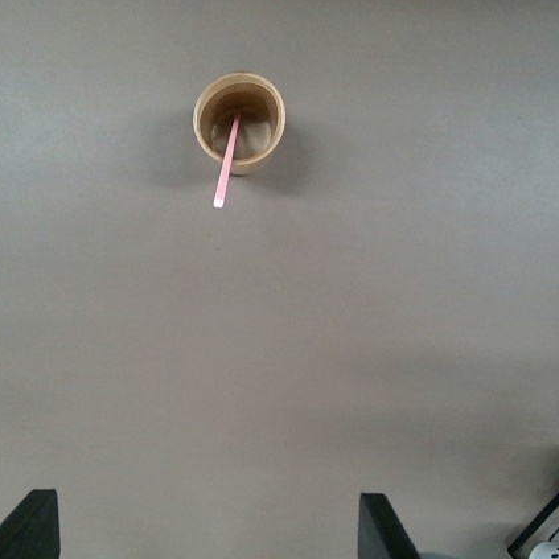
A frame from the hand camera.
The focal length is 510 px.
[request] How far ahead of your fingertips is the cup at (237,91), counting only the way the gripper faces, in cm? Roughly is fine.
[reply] 35 cm.
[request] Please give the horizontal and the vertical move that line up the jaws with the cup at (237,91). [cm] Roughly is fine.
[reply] 0 cm to the right and 24 cm up.
